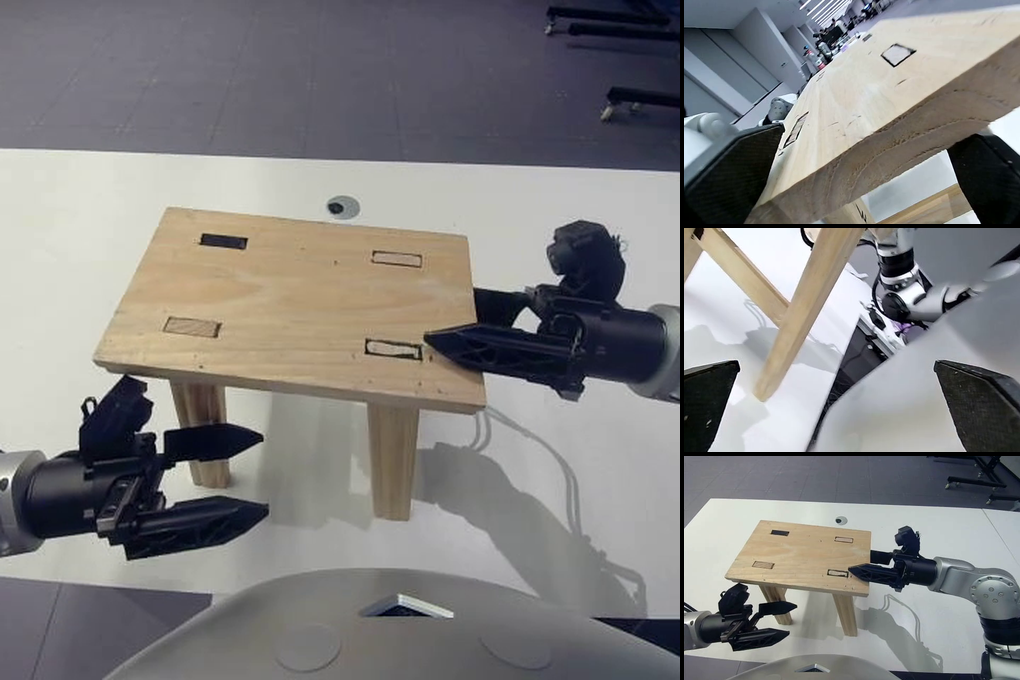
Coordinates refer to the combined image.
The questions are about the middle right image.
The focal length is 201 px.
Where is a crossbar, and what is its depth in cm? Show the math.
Position in the image: (743, 273)
Edges: (732, 279), (751, 261)
Size in the image = √((751 - 732)² + (279 - 261)²) = 26 px
Physical size ≈ 2.8 cm
Distance = focal length × physical size / size in the image = 201 × 2.8 / 26 = 21.6 cm
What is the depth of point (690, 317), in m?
0.24
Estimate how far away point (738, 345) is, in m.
0.26
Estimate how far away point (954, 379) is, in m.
0.08
